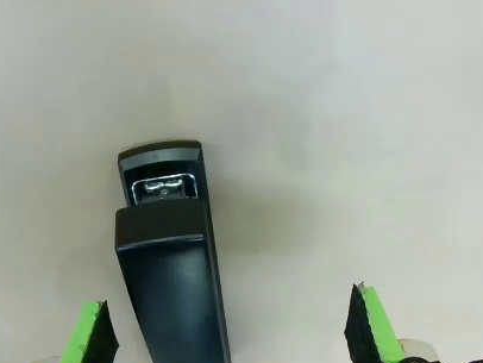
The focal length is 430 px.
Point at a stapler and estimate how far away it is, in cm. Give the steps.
Pixel: (171, 288)
Edges: (125, 282), (218, 269)
Size in pixels = √((218 − 125)² + (282 − 269)²) = 94 px
True size ≈ 3.0 cm
Depth = focal length × true size / size in pixels = 430 × 3.0 / 94 = 13.7 cm
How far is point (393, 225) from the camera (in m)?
0.19
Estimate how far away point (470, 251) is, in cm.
20.3
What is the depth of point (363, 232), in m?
0.19
